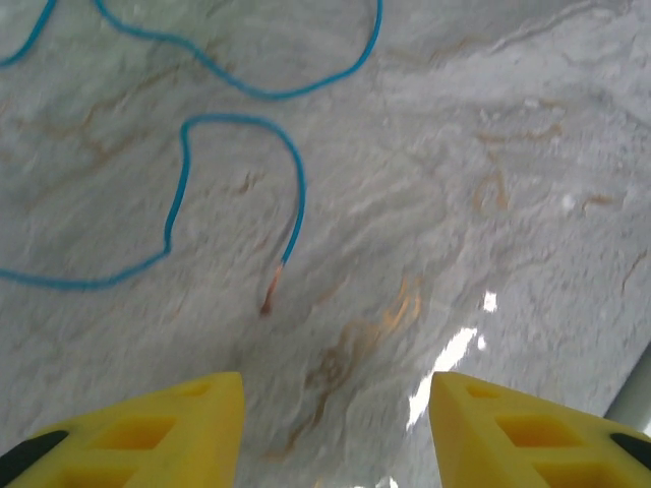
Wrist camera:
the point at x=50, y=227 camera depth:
13.0 cm
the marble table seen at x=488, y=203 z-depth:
14.6 cm
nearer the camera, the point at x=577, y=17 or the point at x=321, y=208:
the point at x=321, y=208
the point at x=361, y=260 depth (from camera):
13.8 cm
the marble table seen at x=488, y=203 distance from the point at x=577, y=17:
9.1 cm
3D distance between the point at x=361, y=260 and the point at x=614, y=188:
10.3 cm
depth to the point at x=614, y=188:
15.1 cm
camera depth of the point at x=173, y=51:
14.4 cm
